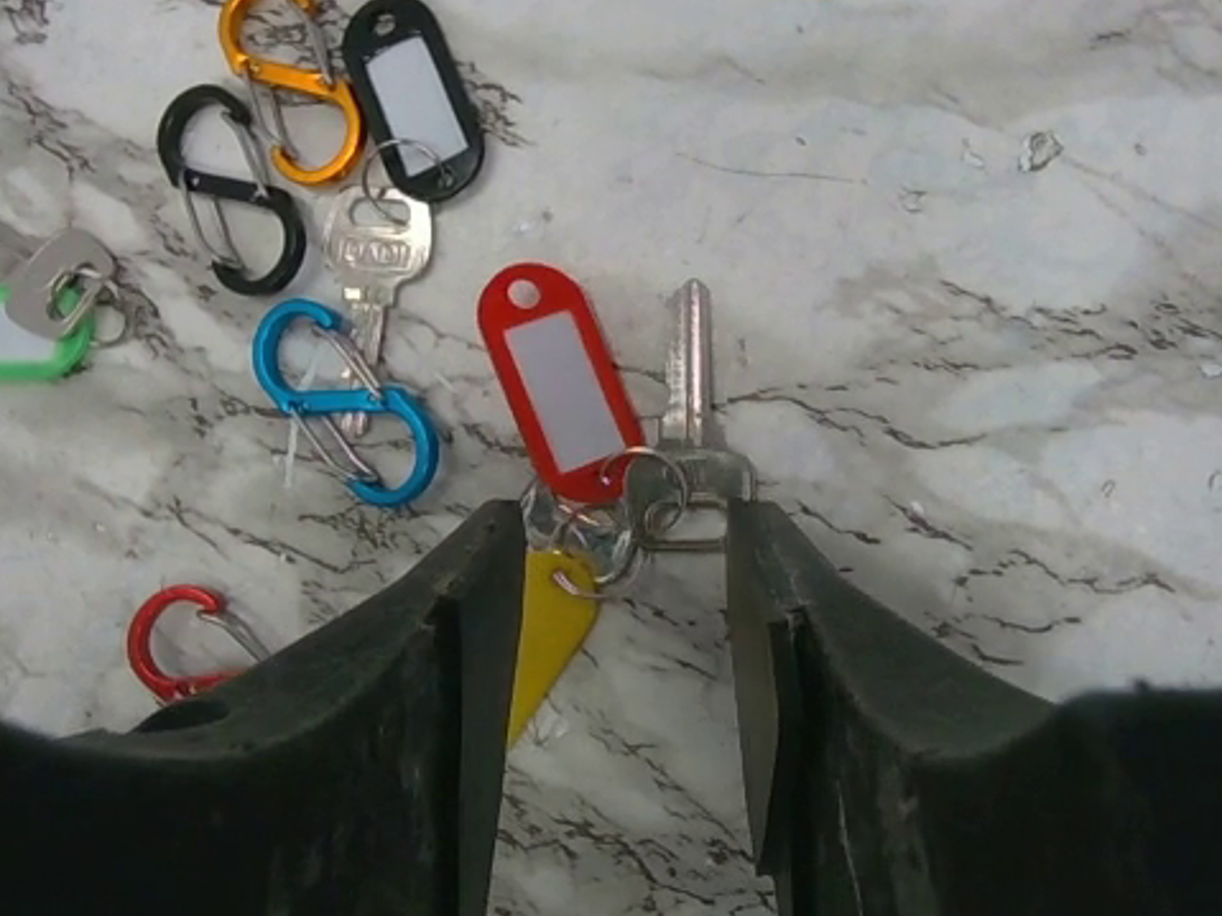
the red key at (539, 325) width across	2.2 cm
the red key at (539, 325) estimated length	4.9 cm
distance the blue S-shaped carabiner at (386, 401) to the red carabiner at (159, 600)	6.5 cm
